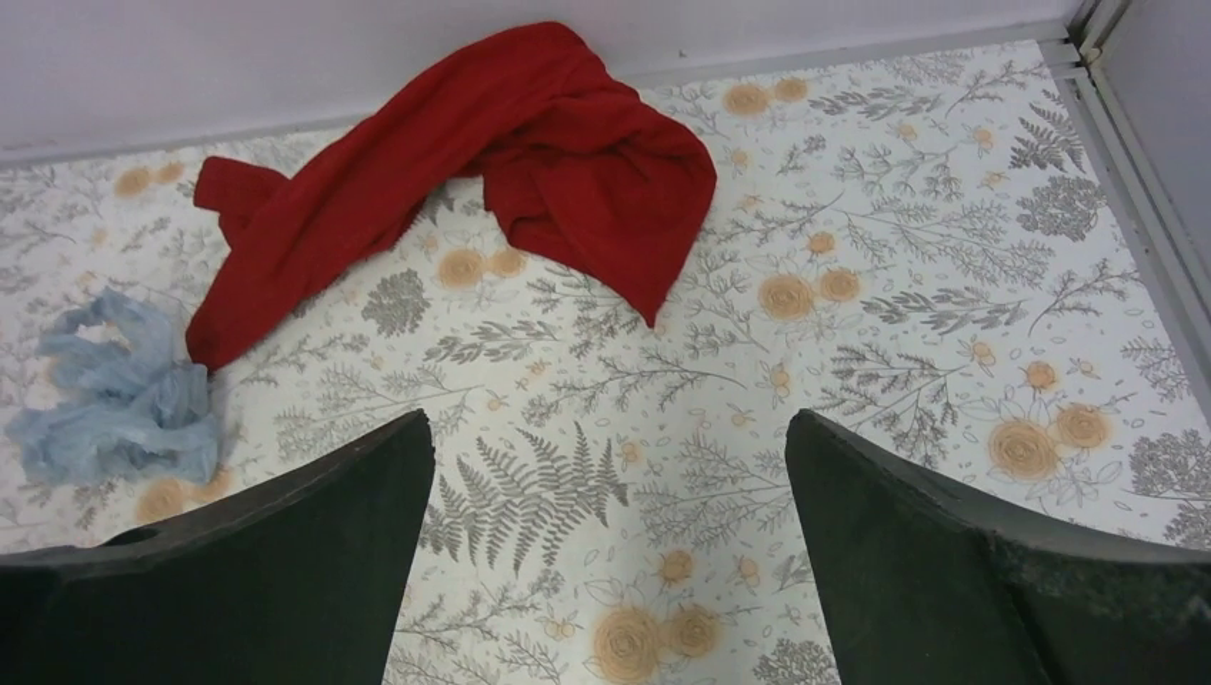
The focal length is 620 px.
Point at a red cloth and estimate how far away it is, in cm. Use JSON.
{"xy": [514, 114], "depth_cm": 49.7}
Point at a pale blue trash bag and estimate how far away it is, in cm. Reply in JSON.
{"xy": [132, 427], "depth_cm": 40.0}
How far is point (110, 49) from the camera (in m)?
0.545
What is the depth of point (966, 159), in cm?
48.7
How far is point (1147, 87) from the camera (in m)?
0.490
